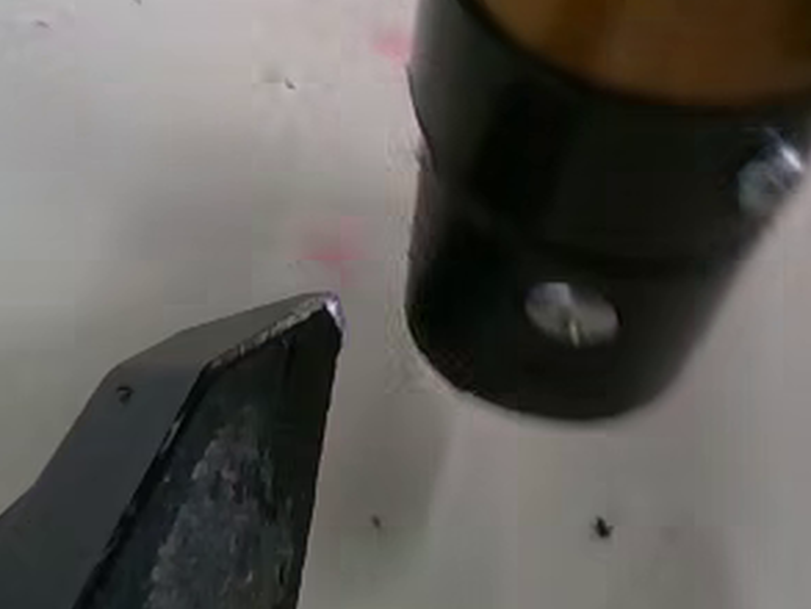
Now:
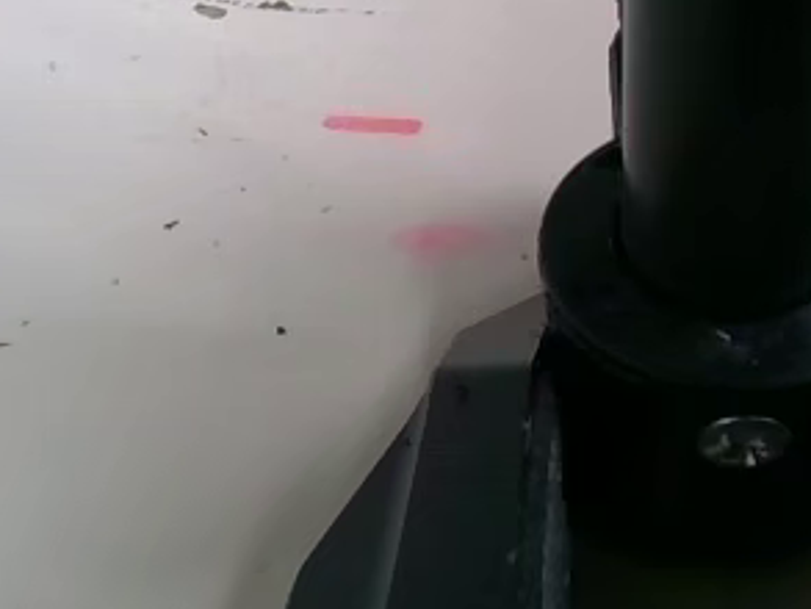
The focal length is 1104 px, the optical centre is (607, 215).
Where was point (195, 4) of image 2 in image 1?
out of view
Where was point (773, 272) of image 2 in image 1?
moved
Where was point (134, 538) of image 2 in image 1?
[145, 191]
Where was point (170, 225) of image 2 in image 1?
out of view
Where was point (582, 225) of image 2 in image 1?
moved
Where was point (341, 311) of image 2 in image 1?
[321, 72]
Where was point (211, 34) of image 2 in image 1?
out of view
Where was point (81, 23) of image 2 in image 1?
out of view
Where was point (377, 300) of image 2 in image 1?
[349, 71]
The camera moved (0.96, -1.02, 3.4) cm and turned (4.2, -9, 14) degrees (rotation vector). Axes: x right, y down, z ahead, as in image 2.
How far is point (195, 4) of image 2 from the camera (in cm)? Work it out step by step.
Match in image 1: out of view, so can't triangulate
Depth by eye: about 13.4 cm
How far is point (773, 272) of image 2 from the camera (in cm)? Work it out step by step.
Match in image 1: it moved, so can't triangulate
Depth by eye: about 7.4 cm
